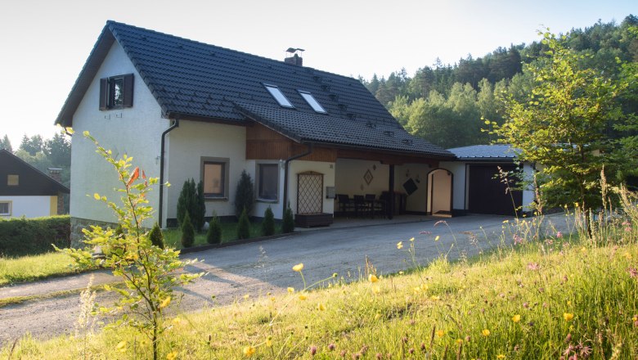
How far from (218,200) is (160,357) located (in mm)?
13732

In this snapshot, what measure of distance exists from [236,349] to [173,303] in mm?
2696

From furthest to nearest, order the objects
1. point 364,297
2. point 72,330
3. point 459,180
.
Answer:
point 459,180
point 72,330
point 364,297

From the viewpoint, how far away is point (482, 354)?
3.43 metres

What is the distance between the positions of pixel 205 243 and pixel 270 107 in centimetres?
687

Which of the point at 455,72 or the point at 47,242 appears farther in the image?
the point at 455,72

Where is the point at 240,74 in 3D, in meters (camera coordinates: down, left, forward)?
(-3.94, 2.90, 20.14)

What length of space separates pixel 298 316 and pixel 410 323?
155 centimetres

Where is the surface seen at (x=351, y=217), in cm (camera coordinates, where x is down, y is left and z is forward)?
(146, -127, 2125)

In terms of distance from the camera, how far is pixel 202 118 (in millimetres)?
16359

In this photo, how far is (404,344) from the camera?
10.6ft

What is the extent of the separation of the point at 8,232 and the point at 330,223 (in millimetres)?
13426

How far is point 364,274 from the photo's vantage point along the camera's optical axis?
8.69 metres

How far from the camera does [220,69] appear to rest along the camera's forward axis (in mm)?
19625

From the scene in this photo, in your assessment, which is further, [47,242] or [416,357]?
[47,242]

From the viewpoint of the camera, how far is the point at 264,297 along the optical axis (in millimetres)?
7254

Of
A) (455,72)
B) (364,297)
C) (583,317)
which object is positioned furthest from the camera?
(455,72)

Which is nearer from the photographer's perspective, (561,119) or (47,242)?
(561,119)

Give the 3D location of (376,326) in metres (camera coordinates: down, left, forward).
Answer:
(1.12, -0.44, 4.14)

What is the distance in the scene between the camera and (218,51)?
68.3 ft

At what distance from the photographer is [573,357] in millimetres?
2773

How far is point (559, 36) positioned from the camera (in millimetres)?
9797

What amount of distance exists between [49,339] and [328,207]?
503 inches
